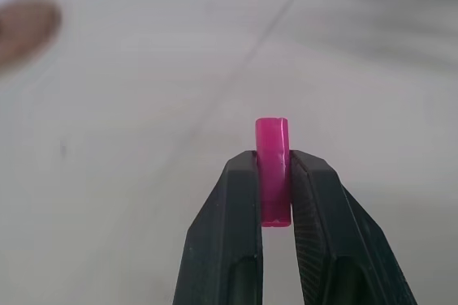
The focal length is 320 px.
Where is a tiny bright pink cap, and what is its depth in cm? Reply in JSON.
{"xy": [273, 169], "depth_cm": 9.0}
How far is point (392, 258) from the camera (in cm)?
6.1
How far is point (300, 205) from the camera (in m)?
0.08
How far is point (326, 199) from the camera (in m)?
0.07
